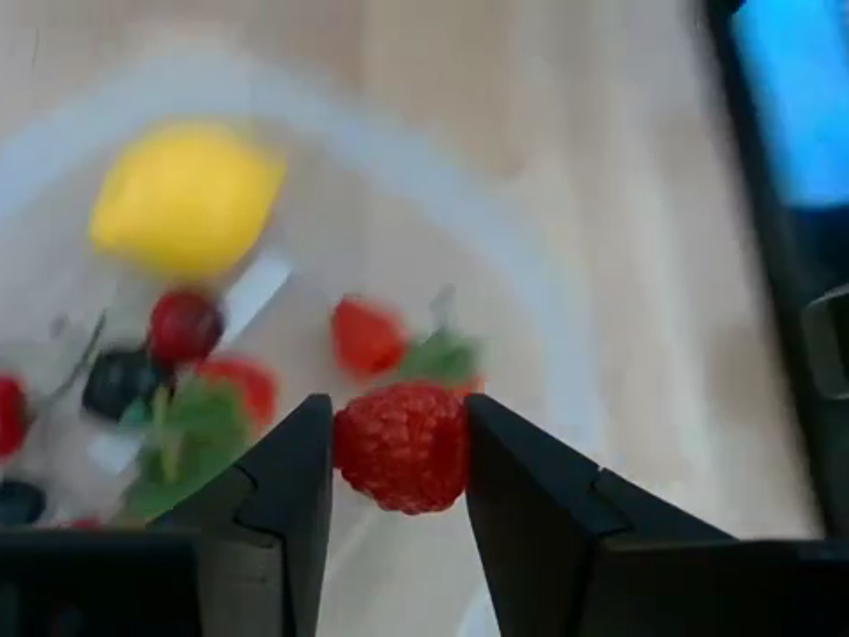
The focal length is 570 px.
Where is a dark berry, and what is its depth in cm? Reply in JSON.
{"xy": [15, 501], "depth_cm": 14.8}
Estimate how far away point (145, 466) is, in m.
0.148
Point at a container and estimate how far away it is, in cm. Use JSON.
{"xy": [391, 229], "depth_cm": 22.4}
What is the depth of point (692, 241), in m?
0.260
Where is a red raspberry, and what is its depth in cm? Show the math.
Location: (404, 423)
Edge pixels: (400, 383), (400, 510)
Span in the image = 510 - 383 = 127 px
True span ≈ 2.2 cm
Distance = focal length · true span / span in the image = 570 · 2.2 / 127 = 9.9 cm
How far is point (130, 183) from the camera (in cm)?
15.5
